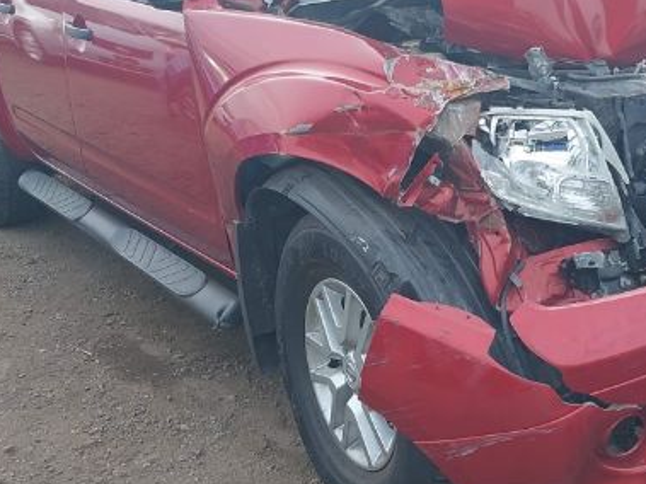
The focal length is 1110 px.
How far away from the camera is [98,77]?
4063 millimetres

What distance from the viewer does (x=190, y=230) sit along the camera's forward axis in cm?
383

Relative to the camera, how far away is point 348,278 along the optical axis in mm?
2708

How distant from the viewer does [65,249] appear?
555 centimetres

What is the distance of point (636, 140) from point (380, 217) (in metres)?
0.63

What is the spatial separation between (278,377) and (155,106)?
1062 mm

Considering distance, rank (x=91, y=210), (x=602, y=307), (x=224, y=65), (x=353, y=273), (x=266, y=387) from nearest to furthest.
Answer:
(x=602, y=307) < (x=353, y=273) < (x=224, y=65) < (x=266, y=387) < (x=91, y=210)

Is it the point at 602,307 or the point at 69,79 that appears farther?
the point at 69,79

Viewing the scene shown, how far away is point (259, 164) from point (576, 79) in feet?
3.06

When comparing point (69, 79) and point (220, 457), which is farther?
point (69, 79)

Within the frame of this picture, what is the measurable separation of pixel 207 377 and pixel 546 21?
78.3 inches

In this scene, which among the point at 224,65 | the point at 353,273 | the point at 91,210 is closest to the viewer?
the point at 353,273

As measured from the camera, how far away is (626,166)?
2.54 m

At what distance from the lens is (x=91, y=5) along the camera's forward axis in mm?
4045

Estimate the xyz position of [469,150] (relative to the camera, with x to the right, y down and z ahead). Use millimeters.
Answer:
(319, -198, 2388)

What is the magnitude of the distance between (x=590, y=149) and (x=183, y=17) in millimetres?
1509

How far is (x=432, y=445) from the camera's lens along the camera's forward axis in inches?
95.9

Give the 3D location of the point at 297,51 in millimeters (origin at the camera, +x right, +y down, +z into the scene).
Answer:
(-65, -493, 2873)

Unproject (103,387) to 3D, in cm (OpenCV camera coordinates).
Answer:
(-78, 52, 407)

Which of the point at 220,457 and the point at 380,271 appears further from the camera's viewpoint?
the point at 220,457

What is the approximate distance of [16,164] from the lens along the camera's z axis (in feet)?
18.5

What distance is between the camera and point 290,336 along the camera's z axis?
3.13 metres

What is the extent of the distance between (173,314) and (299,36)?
78.6 inches
